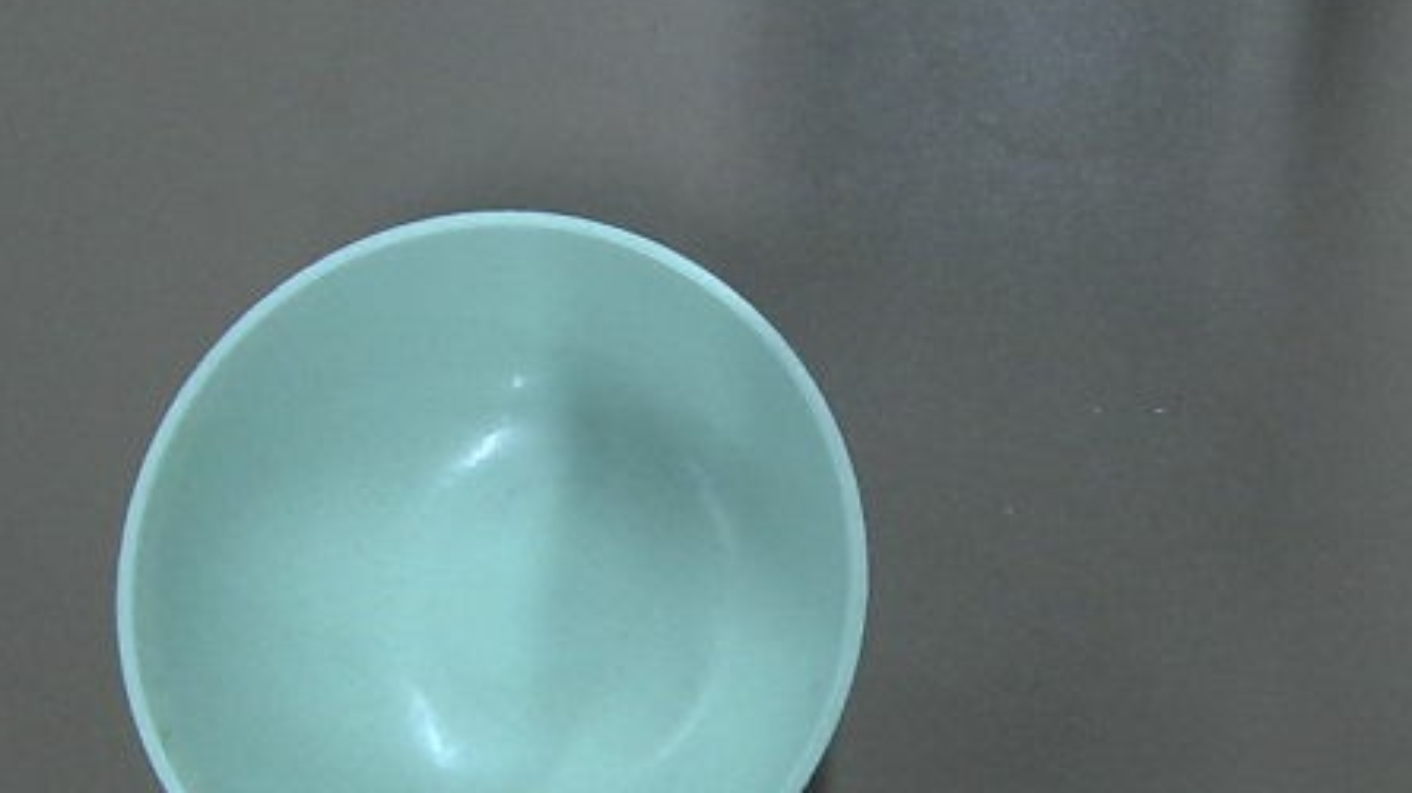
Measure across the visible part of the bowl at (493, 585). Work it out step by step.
Actual size ~ 13.3 cm
Edges: (118, 589), (864, 589)
Size in the image = 864 - 118 = 746 px
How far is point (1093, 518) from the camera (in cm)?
30.9
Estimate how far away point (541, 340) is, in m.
0.29
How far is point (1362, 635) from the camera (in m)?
0.30
